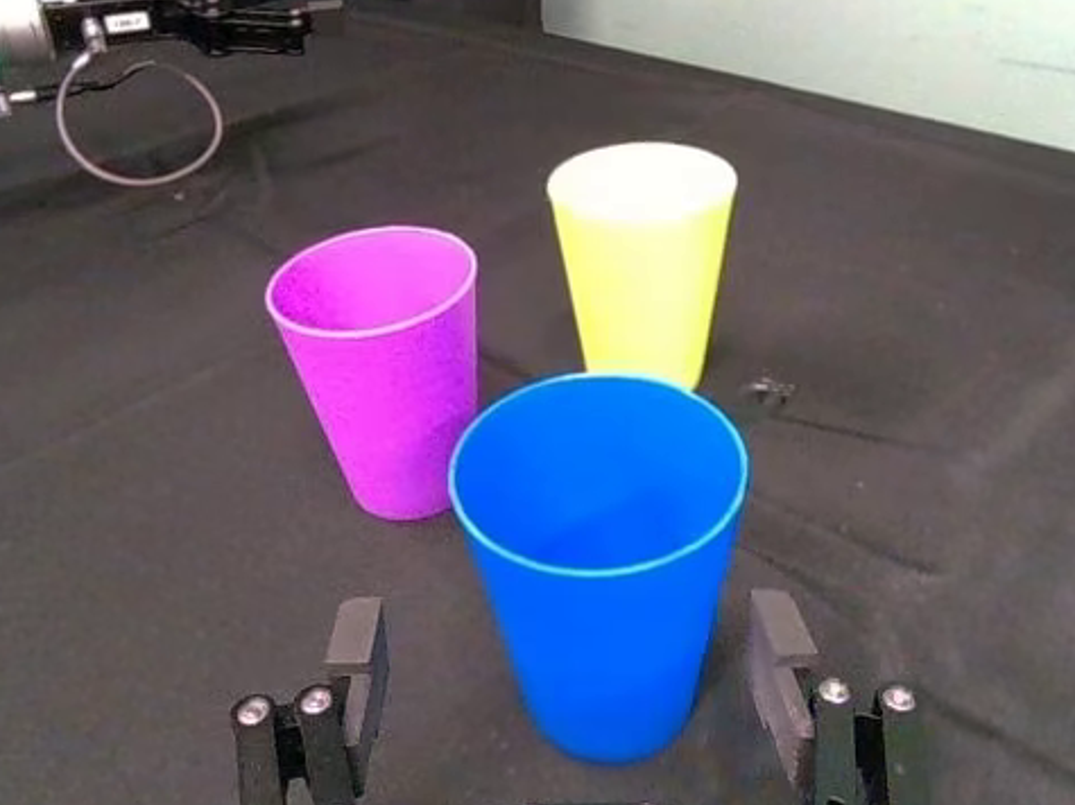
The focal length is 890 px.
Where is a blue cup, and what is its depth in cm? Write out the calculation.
Position in the image: (598, 485)
Opposite edges: (536, 720), (625, 377)
Span in pixels = √((625 − 536)² + (720 − 377)²) = 354 px
Actual span ≈ 8.9 cm
Depth = focal length × actual span ÷ span in pixels = 890 × 8.9 ÷ 354 = 22.4 cm
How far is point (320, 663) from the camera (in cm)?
25.2
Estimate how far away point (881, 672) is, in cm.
23.3
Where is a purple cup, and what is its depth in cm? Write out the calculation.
Position in the image: (372, 306)
Opposite edges: (371, 229), (371, 512)
Span in pixels = 512 − 229 = 283 px
Actual span ≈ 9.3 cm
Depth = focal length × actual span ÷ span in pixels = 890 × 9.3 ÷ 283 = 29.2 cm
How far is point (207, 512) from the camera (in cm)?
30.8
